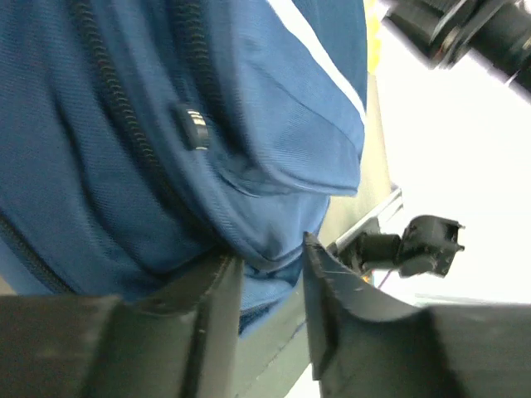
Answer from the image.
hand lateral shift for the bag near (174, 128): 3.0 cm to the left
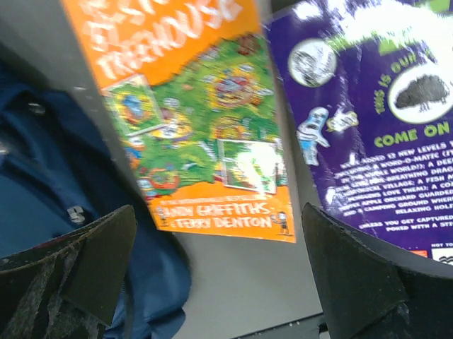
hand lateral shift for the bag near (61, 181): 13.7 cm to the left
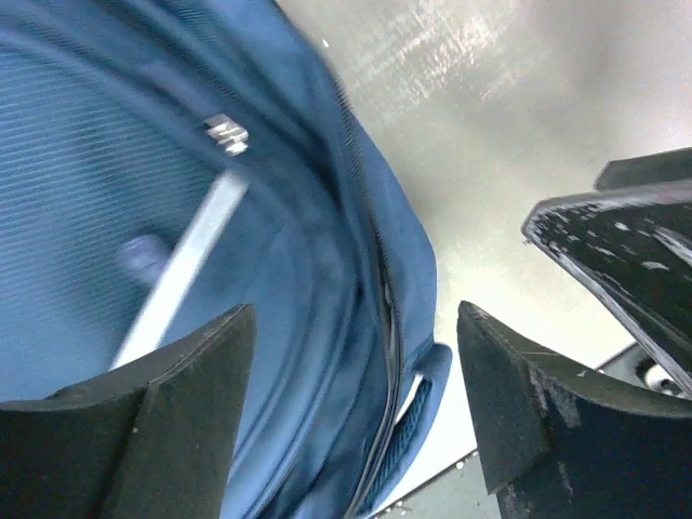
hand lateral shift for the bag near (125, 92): 10.5 cm to the left
